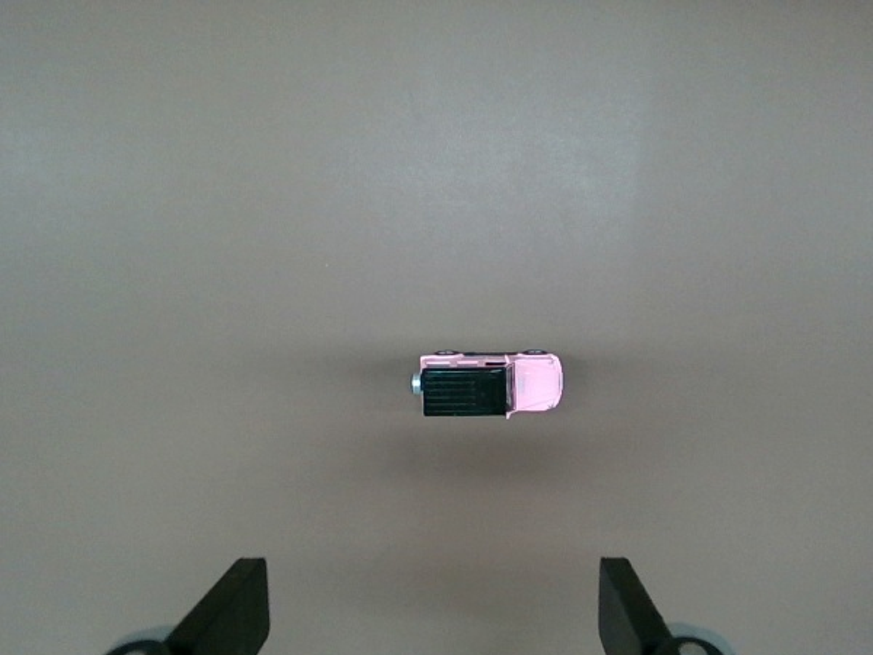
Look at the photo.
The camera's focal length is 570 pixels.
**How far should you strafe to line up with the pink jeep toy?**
The lateral move that lines the hand up with the pink jeep toy is 0.2 cm right.

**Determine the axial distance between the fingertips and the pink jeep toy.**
Ignoring sideways offset, the pink jeep toy is ahead of the fingertips along the approach axis by 30.7 cm.

